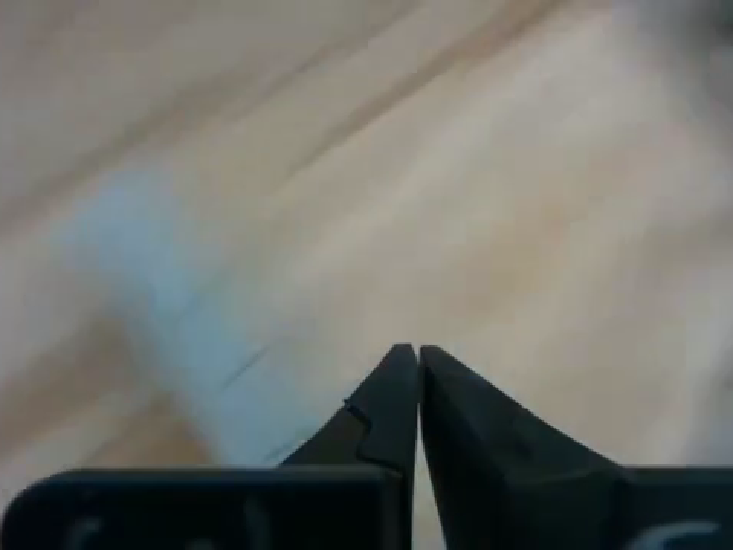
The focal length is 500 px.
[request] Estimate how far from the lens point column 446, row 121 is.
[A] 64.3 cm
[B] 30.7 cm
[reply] [B] 30.7 cm
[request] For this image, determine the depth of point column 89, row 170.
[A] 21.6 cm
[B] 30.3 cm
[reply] [A] 21.6 cm
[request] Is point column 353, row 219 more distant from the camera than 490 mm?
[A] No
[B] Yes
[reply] [A] No
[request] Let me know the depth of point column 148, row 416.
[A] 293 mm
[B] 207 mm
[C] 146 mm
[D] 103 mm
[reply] [B] 207 mm
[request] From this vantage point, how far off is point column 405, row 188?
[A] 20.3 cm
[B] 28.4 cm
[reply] [B] 28.4 cm
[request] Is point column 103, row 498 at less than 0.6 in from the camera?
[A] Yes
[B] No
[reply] [B] No
